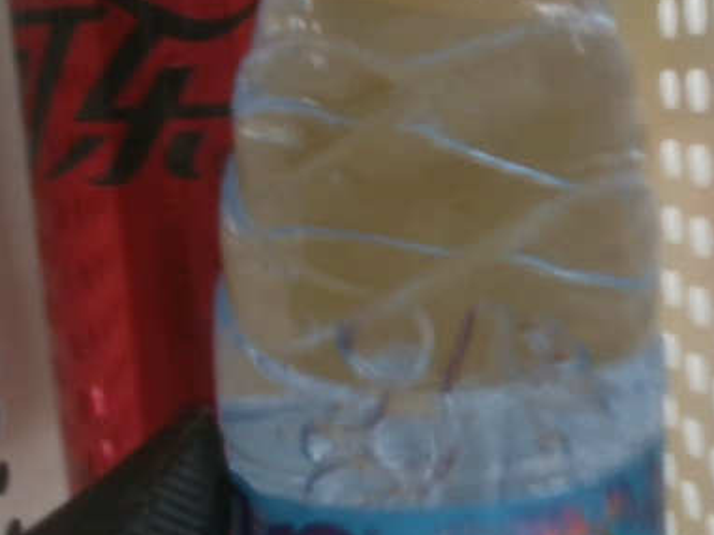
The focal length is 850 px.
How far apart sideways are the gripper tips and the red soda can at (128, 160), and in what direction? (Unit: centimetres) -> Left: 5.7 cm.
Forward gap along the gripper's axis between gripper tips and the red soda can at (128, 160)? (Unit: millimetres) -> 32 mm.
